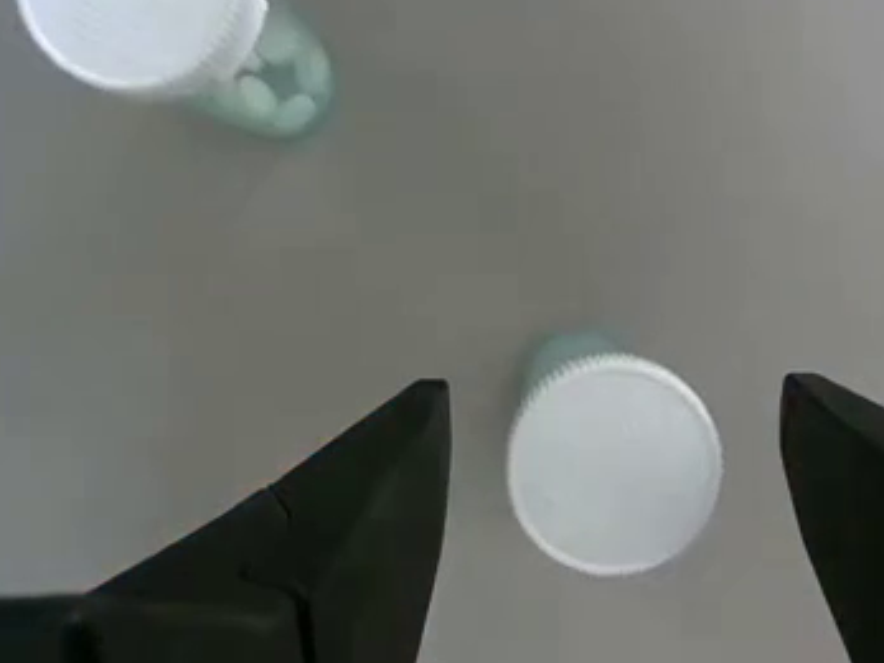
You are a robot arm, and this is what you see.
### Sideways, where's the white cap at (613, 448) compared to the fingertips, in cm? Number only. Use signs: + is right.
-0.4

